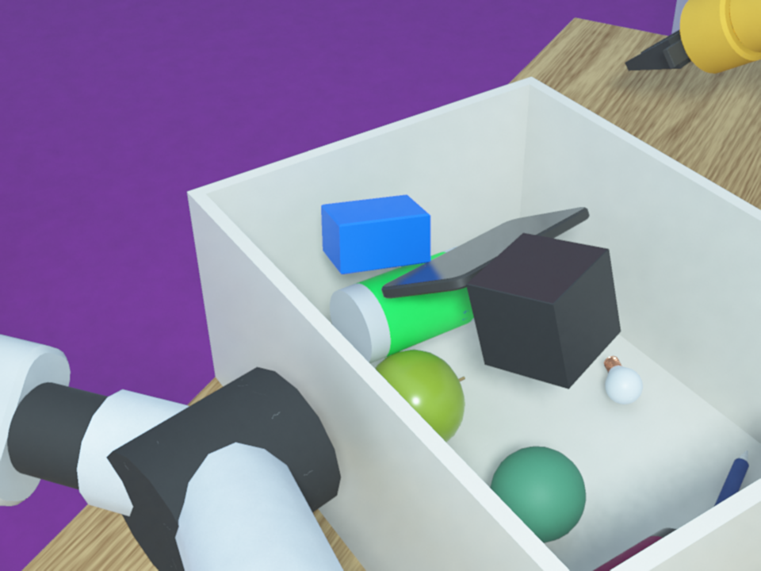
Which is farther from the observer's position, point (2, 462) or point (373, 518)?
point (373, 518)

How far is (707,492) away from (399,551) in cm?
23.6

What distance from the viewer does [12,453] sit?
0.583 meters

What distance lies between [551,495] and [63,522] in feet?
4.694

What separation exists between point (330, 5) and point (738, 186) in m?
2.847

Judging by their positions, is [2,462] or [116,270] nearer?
[2,462]

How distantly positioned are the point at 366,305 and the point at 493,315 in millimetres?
106

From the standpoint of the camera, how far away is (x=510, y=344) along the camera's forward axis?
645 millimetres

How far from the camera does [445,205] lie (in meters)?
0.850

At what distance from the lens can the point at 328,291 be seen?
827 millimetres

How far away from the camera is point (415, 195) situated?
82.6 centimetres

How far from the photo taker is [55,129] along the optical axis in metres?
3.010

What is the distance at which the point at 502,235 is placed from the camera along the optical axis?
73.8 cm

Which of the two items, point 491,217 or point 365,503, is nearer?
point 365,503

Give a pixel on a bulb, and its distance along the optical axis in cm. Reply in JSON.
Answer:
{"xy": [621, 382], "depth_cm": 76.7}

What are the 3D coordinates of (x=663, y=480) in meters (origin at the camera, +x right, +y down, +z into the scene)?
(0.195, 0.134, 0.724)

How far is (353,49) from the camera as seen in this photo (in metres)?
3.392

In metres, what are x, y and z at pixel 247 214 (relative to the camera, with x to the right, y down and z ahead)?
(-0.094, -0.050, 0.743)
